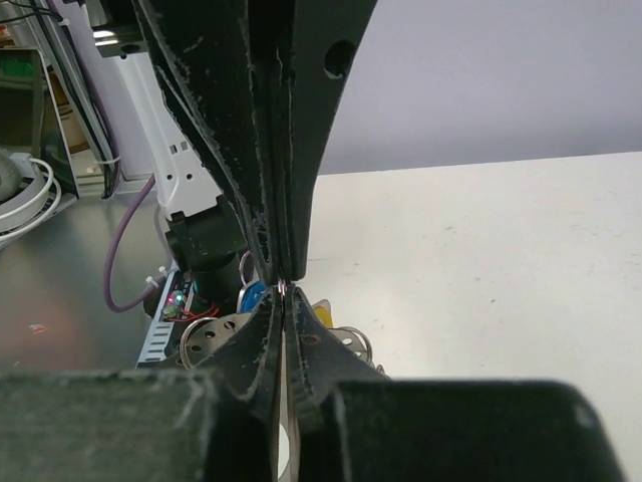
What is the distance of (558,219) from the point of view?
0.59 meters

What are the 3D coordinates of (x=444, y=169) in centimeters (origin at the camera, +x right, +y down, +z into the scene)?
(19.5, -11.4, 70.6)

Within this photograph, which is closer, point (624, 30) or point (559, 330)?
point (559, 330)

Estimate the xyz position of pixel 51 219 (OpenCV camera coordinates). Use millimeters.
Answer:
(-453, -36, 692)

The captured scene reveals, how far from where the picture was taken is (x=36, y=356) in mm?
481

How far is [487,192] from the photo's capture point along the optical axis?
652 millimetres

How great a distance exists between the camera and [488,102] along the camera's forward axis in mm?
705

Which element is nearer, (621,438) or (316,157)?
(316,157)

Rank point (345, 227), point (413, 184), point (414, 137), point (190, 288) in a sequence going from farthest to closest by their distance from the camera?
1. point (414, 137)
2. point (413, 184)
3. point (345, 227)
4. point (190, 288)

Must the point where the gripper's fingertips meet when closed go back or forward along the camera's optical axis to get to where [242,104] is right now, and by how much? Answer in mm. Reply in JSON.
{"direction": "back", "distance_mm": 45}

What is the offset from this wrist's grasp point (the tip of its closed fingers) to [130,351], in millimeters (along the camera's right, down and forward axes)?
(-205, 108, 329)

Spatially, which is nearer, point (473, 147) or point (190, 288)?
point (190, 288)

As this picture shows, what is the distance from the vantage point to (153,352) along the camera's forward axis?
475 millimetres

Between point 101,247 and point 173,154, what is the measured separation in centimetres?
30.3

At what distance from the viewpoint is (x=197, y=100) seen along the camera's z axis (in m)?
0.10

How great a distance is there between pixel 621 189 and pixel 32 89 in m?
0.90

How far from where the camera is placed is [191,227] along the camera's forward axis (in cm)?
44.2

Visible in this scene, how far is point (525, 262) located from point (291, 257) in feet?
1.55

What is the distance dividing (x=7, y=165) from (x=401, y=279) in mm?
673

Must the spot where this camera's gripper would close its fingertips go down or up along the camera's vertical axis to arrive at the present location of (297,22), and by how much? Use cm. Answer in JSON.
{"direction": "up", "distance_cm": 6.7}

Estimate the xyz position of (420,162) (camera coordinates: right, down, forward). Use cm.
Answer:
(17.3, -13.8, 77.5)

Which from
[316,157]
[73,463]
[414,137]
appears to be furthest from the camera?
[414,137]

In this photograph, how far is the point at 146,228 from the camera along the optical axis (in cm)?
65.3

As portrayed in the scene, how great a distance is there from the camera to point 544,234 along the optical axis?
574 mm

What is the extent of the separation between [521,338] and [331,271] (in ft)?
0.73

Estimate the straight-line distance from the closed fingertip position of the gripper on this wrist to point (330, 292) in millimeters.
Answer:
379

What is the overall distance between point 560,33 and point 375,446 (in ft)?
2.49
